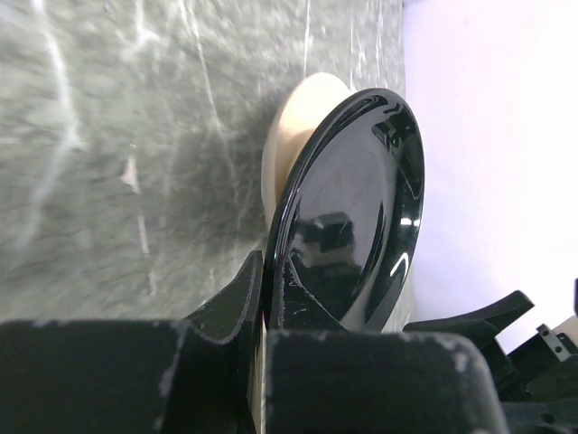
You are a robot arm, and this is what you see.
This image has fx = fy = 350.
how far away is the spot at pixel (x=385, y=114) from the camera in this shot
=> 19.3 cm
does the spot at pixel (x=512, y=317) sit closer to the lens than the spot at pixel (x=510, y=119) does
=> Yes
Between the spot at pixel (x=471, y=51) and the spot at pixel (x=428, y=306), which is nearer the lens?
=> The spot at pixel (x=471, y=51)
